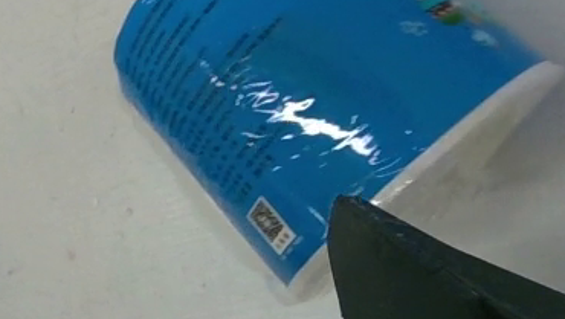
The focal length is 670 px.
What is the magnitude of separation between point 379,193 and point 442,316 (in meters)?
0.084

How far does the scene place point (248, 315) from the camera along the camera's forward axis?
310 millimetres

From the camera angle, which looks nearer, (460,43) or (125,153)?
(460,43)

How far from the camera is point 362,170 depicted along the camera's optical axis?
0.185 m

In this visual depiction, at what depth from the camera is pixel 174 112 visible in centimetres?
21.4

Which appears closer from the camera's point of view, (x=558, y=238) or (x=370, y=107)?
(x=370, y=107)

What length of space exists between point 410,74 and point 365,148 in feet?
0.077

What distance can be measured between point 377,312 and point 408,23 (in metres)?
0.096

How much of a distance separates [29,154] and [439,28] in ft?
0.805

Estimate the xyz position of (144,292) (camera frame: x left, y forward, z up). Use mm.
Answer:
(69, 328, -66)

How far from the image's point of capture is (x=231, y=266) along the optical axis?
313 mm

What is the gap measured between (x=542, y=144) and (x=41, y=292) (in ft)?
0.825

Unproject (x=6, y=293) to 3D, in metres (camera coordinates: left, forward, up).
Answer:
(0.155, 0.356, -0.077)

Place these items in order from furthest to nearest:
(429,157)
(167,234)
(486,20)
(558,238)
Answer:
(167,234), (558,238), (486,20), (429,157)

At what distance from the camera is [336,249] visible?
150 millimetres

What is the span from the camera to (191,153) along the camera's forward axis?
0.219 meters

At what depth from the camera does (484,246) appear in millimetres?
279

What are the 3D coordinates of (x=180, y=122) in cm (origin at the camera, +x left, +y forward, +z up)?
(3.3, 21.4, 1.2)

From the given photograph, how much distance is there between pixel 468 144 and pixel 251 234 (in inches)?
2.73

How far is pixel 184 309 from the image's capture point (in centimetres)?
32.1

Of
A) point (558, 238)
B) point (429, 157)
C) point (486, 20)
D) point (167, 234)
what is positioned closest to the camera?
point (429, 157)

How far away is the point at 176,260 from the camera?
12.70 inches

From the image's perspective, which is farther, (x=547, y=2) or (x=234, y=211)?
(x=547, y=2)
